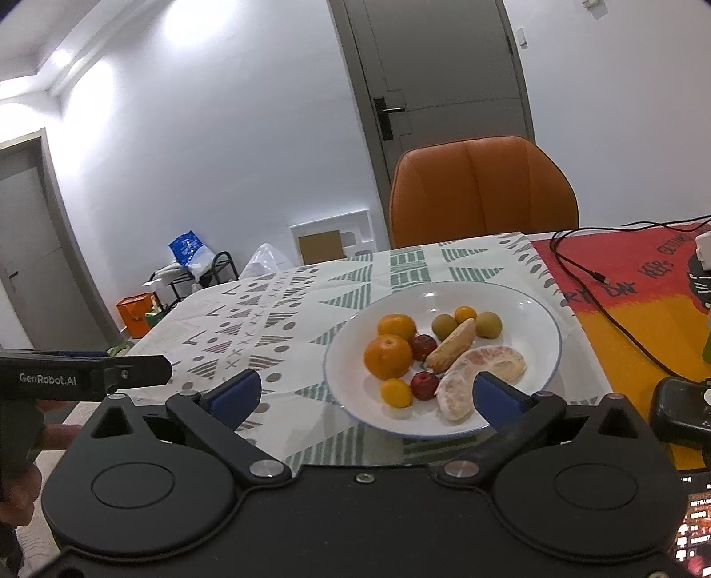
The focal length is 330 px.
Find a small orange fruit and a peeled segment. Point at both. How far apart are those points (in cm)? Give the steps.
Small orange fruit: pixel (389, 354), depth: about 28.5 cm
Peeled segment: pixel (505, 362), depth: about 25.9 cm
Offset across the image: about 9.8 cm
Depth offset = 28.5 - 25.9 = 2.6 cm
Straight-line distance = sqrt(offset across the image^2 + depth offset^2) = sqrt(9.8^2 + 2.6^2) = 10.1 cm
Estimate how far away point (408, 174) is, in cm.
75.5
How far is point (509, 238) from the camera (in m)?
0.521
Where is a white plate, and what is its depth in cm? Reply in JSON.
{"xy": [532, 332], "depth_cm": 27.4}
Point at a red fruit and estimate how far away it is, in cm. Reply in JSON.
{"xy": [423, 386], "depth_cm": 25.9}
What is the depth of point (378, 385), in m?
0.292
